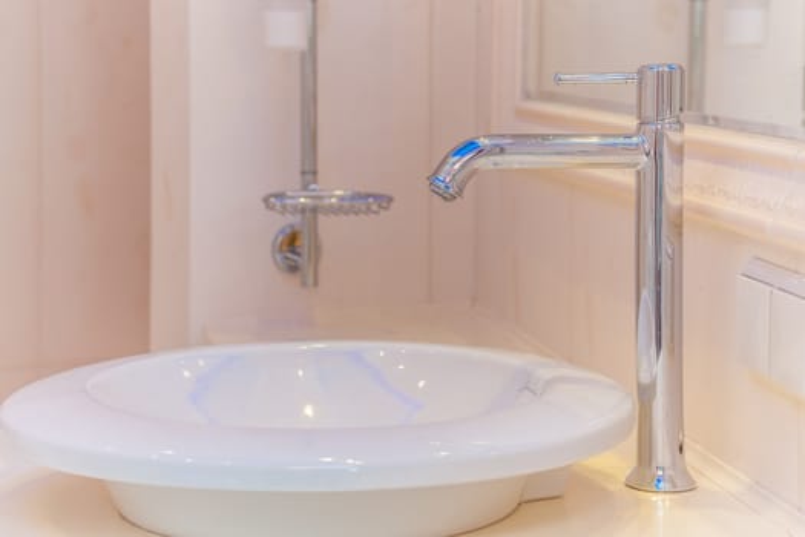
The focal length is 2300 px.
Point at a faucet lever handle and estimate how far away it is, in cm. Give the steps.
Location: (595, 79)
Edges: (554, 79), (638, 77)
Size in the image = √((638 − 554)² + (79 − 77)²) = 84 px
Physical size ≈ 6.3 cm
Depth = focal length × physical size ÷ size in the image = 2300 × 6.3 ÷ 84 = 172.5 cm
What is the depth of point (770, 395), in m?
1.652
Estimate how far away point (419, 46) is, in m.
2.381
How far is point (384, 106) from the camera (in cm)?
237.9
